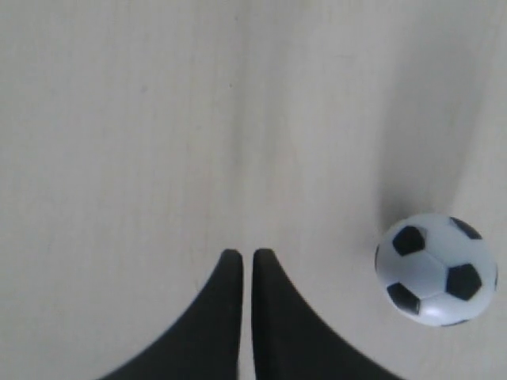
- Euclidean distance to the ball located at x=436, y=265 from fingertips: 2.1 in.
